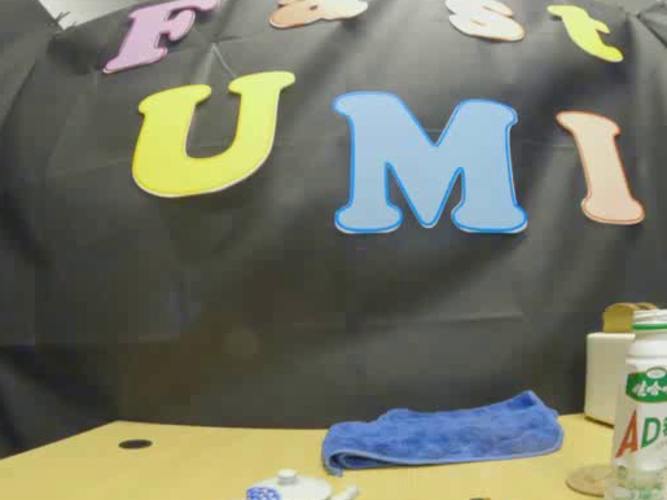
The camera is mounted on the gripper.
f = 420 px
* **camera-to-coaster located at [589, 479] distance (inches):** 12.7
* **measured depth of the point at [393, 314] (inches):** 28.1
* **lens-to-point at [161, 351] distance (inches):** 28.3
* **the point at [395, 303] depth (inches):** 28.3
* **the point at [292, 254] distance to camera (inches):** 29.2
